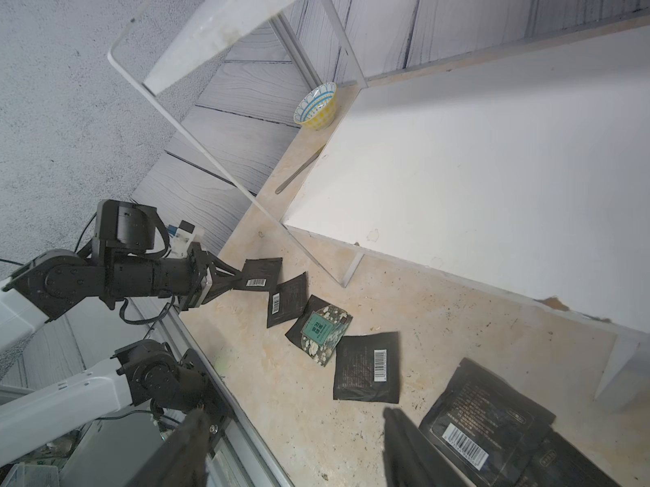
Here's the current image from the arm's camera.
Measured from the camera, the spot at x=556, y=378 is 26.0 centimeters away.
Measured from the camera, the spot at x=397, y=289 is 37.9 centimeters away.
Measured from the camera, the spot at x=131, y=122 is 59.4 centimeters away.
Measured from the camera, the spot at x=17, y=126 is 47.7 centimeters away.
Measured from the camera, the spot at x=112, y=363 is 35.2 centimeters away.
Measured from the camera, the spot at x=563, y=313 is 15.3 centimeters away.
